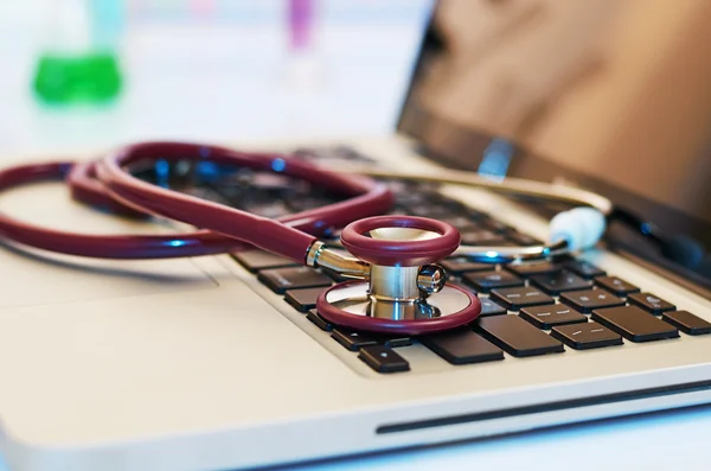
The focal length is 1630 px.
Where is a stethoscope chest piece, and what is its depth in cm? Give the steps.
Location: (399, 279)
Opposite edges: (319, 297), (474, 296)
Size in pixels = sqrt((474 - 319)^2 + (297 - 296)^2) = 155 px
Real size ≈ 4.3 cm
Depth = focal length * real size / size in pixels = 1630 * 4.3 / 155 = 45.2 cm
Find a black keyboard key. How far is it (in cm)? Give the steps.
Location: (634, 324)
Opposite edges: (593, 313), (678, 335)
Size in pixels = sqrt((678 - 593)^2 + (335 - 313)^2) = 88 px
Real size ≈ 2.4 cm
Depth = focal length * real size / size in pixels = 1630 * 2.4 / 88 = 44.5 cm
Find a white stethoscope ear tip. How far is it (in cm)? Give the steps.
Location: (577, 228)
Opposite edges: (550, 231), (606, 224)
Size in pixels = sqrt((606 - 550)^2 + (231 - 224)^2) = 56 px
Real size ≈ 1.8 cm
Depth = focal length * real size / size in pixels = 1630 * 1.8 / 56 = 52.4 cm
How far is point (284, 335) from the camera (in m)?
0.444
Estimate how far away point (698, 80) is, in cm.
52.9
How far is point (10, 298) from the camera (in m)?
0.476
